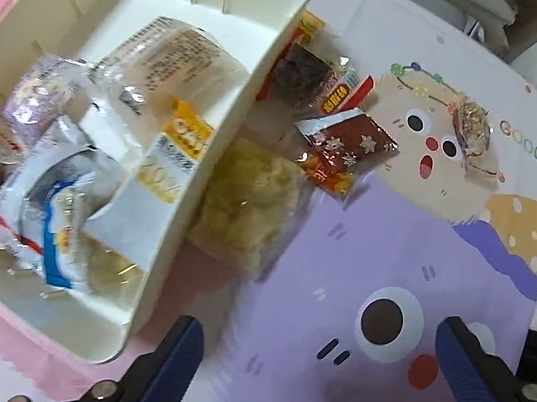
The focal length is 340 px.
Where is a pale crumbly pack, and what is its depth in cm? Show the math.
Pixel: (251, 204)
Edge pixels: (222, 259), (275, 153)
Apparent span = sqrt((275 - 222)**2 + (259 - 153)**2) = 119 px
Real span ~ 8.6 cm
Distance from the camera = focal length * real span / apparent span = 340 * 8.6 / 119 = 24.6 cm
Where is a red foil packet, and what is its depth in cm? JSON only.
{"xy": [345, 149], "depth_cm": 26.8}
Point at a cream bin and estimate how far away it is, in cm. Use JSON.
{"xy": [217, 132], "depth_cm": 18.0}
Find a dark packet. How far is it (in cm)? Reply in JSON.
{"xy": [306, 75], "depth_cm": 26.1}
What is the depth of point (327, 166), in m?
0.26
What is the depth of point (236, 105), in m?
0.19
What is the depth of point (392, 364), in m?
0.28
